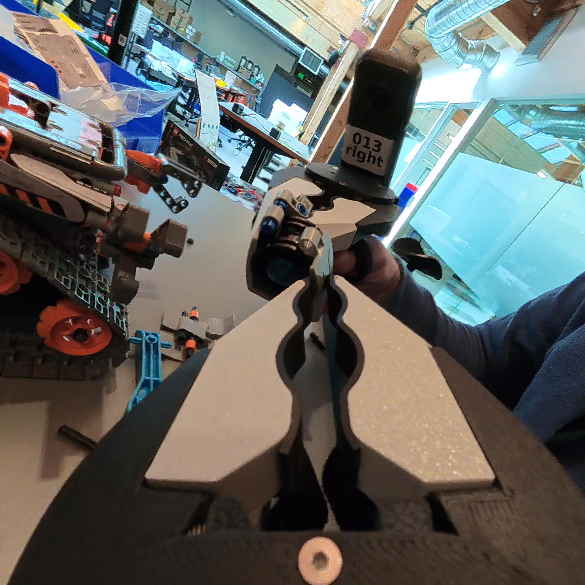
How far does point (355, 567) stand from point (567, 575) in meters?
0.03

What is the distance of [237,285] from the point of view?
40.7 cm

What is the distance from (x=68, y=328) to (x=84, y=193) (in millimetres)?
80

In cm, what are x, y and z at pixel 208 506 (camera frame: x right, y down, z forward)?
(-1.4, 3.7, 5.9)

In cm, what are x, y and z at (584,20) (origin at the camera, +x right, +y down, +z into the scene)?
(237.1, -217.9, 283.5)

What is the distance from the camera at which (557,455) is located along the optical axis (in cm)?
23.0

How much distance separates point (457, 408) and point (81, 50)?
635mm

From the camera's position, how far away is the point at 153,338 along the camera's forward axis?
0.25 meters

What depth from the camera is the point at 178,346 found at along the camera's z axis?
0.902 feet

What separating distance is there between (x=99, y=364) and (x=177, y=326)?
7.5 cm

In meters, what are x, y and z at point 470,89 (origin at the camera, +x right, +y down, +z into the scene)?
(2.104, -2.346, 4.168)

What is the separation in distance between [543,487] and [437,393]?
26mm

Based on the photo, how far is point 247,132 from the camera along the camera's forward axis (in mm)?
2730

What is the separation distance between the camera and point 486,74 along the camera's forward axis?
13.159 feet

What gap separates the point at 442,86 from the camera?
4.79 m

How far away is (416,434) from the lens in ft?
0.22

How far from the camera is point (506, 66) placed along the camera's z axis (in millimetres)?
3668

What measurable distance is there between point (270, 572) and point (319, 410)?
0.26 meters
